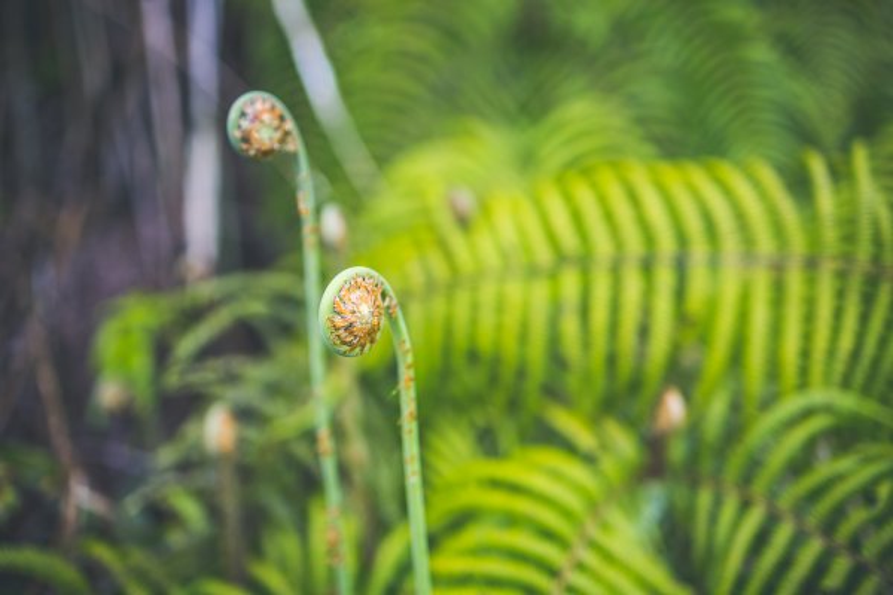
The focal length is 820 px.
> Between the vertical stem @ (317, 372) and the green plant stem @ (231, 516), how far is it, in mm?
Around 96 mm, point to point.
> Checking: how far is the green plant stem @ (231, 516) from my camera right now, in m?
0.307 m or so.
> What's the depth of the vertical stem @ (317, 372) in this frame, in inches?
I'd estimate 9.6 in.
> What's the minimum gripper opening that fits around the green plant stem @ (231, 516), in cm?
Just about 0.6 cm.
